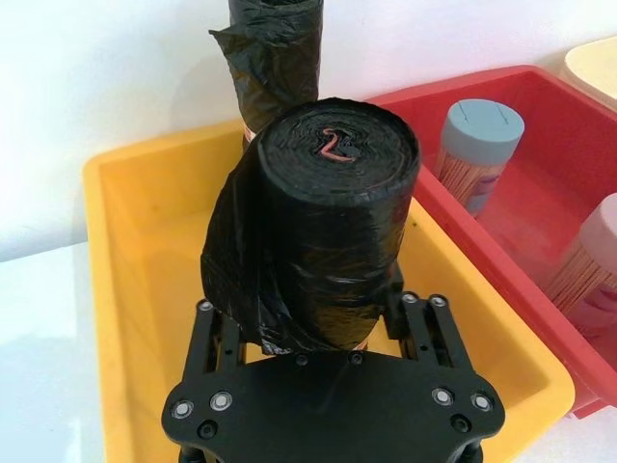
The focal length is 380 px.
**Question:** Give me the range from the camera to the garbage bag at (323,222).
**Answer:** Maybe 9.0 cm.

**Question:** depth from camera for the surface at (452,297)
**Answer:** Somewhere near 19.2 cm.

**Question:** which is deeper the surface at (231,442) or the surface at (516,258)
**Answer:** The surface at (516,258), by depth.

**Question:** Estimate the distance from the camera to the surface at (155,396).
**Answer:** Its depth is about 18.6 cm.

